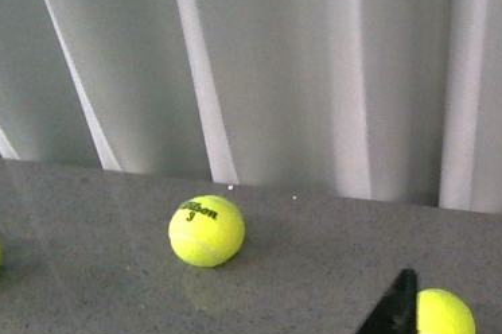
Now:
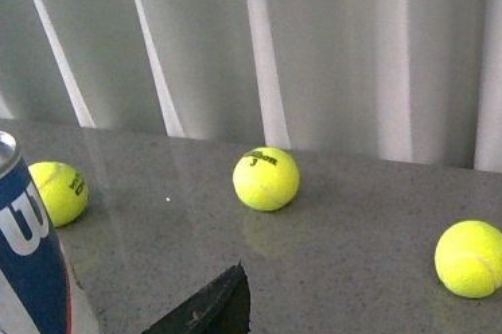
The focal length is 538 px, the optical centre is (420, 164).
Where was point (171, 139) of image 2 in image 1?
[105, 173]
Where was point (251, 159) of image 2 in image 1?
[187, 213]
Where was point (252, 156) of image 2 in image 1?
[189, 209]
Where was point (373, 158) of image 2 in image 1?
[329, 195]
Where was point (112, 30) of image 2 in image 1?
[30, 54]
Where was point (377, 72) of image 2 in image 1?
[331, 104]
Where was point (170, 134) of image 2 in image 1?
[104, 166]
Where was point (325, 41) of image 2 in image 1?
[272, 70]
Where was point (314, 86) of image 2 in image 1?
[262, 118]
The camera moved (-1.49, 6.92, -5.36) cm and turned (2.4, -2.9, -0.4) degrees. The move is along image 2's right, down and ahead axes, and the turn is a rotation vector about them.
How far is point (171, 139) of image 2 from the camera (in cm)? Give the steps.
Match in image 1: (105, 173)
Lens distortion: small
Without the rotation = (105, 173) rotated by (-2.4, 2.9, 0.4) degrees = (140, 193)
Shift in y = 193 - 139 = 54 px
Pixels from centre = 193 - 164 = 29 px
Depth = (focal length × move down - pixels from centre × move ahead) / shift = (538 × 6.92 - 29 × (-5.36)) / 54 = (3722.96 - (-155.44)) / 54 = 3878.4 / 54 = 71.8 cm
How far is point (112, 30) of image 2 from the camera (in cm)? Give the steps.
Match in image 1: (30, 54)
Lens distortion: too large to triangulate
Estimated depth ≈ 67.8 cm
